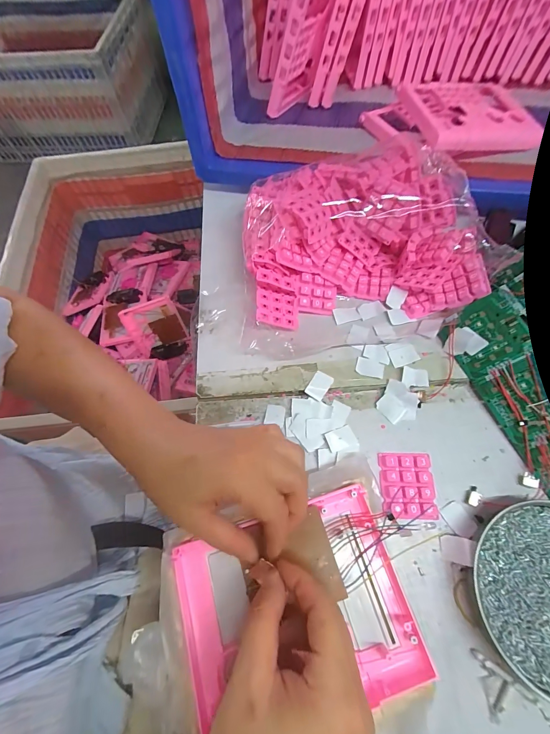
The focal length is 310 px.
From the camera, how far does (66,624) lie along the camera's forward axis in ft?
0.693

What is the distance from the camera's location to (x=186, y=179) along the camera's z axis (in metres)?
0.990

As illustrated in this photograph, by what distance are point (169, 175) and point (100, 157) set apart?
196 mm

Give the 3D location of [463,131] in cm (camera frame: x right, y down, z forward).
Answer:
(23.6, -29.5, 39.4)

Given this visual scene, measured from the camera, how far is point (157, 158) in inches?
36.97

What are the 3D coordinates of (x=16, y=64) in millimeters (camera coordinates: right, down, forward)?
(-1008, -1177, 1222)

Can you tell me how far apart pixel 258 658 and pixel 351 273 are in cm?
34.9

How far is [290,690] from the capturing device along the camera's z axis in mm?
160

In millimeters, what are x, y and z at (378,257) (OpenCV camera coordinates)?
(126, -134, 383)

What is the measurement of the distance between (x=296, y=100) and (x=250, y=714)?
0.724 metres

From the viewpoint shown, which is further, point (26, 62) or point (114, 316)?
point (26, 62)

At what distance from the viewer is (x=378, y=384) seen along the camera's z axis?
0.334 m

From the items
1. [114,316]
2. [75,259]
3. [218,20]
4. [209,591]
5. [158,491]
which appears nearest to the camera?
[158,491]

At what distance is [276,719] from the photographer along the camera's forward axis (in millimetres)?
150

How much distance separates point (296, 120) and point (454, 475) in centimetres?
54.4

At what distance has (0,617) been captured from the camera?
0.167 m

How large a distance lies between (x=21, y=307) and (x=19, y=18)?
2338mm

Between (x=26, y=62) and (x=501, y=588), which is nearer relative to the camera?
(x=501, y=588)

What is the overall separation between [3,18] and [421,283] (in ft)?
8.522

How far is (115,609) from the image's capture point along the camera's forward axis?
246 mm

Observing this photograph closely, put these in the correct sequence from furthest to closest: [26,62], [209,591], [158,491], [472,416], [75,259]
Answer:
[26,62], [75,259], [472,416], [209,591], [158,491]

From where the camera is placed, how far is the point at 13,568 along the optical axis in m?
0.187

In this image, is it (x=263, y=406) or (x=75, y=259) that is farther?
(x=75, y=259)
